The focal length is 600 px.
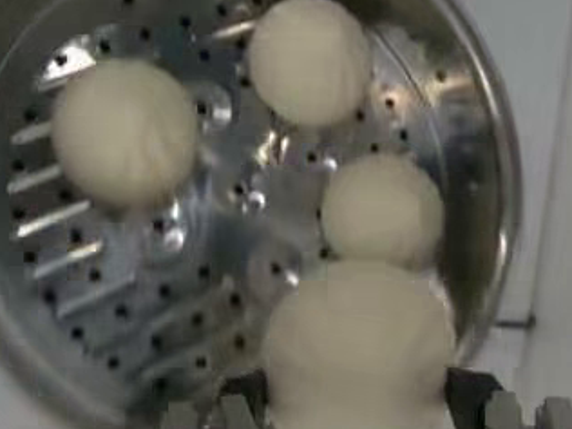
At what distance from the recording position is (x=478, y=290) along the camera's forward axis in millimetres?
320

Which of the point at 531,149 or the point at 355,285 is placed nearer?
the point at 355,285

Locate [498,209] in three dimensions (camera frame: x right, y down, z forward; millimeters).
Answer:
(120, -3, 329)

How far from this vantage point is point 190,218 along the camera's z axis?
349mm

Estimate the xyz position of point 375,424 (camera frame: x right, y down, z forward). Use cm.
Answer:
(3.4, 8.0, 22.0)

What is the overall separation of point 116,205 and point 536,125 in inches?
18.16

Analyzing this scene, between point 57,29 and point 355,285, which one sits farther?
point 57,29

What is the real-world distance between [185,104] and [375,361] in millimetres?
176

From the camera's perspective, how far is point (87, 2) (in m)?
0.345

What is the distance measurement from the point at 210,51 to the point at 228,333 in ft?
0.555

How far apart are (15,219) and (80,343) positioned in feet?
0.237

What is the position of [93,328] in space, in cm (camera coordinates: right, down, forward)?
(-10.2, 6.1, 32.4)

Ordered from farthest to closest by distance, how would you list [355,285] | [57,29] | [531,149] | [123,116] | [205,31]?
[531,149]
[205,31]
[57,29]
[123,116]
[355,285]

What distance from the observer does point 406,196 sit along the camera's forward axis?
338 millimetres

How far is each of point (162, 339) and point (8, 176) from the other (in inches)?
4.61

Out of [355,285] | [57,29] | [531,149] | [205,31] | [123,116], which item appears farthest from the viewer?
[531,149]

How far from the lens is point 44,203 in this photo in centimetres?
32.7

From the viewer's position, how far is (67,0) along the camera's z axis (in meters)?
0.339

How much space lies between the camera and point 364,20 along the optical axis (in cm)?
38.3

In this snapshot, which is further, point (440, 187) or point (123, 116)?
point (440, 187)

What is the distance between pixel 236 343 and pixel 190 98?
5.50 inches

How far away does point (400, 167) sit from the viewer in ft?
1.148

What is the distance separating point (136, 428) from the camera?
29.6 cm
